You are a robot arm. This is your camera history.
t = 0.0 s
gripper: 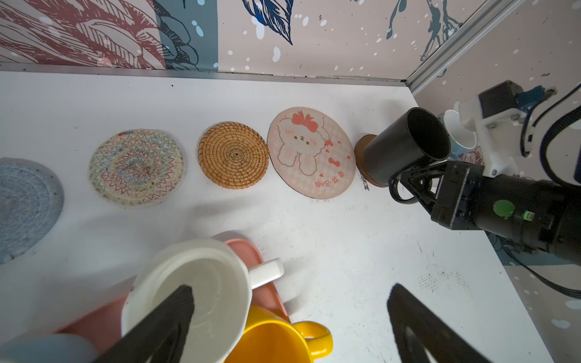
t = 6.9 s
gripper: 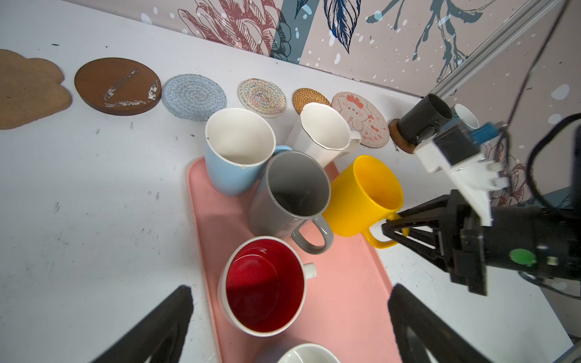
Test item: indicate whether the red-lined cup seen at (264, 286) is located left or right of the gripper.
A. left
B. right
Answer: A
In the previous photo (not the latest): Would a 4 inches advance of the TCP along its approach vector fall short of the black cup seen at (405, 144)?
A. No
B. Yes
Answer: B
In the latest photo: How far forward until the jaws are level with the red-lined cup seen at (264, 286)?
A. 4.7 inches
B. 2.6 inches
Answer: A
